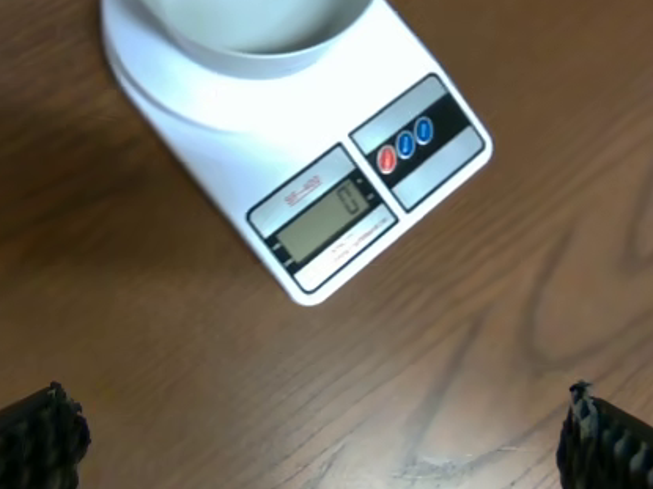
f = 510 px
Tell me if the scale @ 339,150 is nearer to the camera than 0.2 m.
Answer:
No.
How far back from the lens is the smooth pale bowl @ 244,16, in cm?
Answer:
~26.4 cm.
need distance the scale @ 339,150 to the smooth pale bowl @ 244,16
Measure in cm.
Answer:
~8.4 cm.
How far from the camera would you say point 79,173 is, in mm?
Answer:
~276 mm.
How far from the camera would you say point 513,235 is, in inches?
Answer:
~12.3 in.
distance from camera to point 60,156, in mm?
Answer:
~276 mm.
